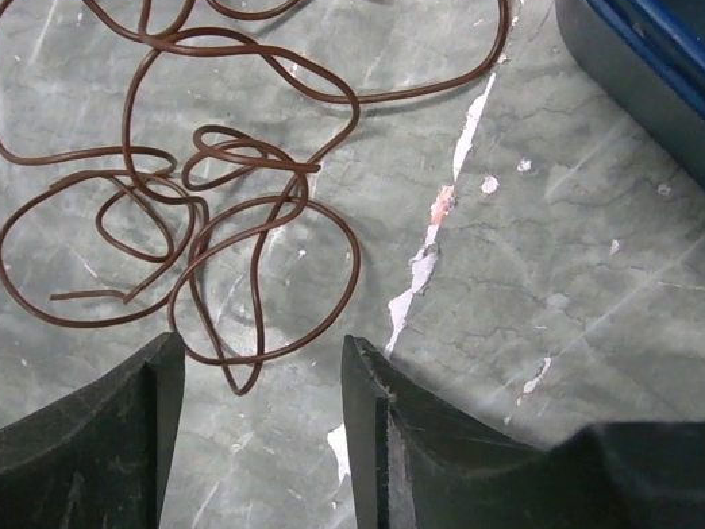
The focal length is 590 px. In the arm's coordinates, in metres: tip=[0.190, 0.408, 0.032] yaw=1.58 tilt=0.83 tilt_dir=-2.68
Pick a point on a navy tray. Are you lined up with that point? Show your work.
Navy tray: pixel (701, 8)
Where the gripper would land, going straight down: (296, 334)
Offset right in the picture ≈ 0.090 m
Offset up in the picture ≈ 0.076 m
Picture right, in the arm's axes = (cos(yaw), sin(yaw)) = (cos(1.58), sin(1.58)) = (-0.009, 1.000)
Picture up, in the arm's axes = (-sin(yaw), cos(yaw)) = (-1.000, -0.009)
Move = offset right * picture right + offset up * picture up = 0.090 * (-0.009, 1.000) + 0.076 * (-1.000, -0.009) = (-0.077, 0.089) m
Target = tip + move = (0.190, 0.408) + (-0.077, 0.089) = (0.113, 0.497) m
Length of the move = sqrt((-0.077)^2 + 0.089^2) = 0.118 m
Lined up (within 0.02 m)? 0.118 >= 0.02, so no
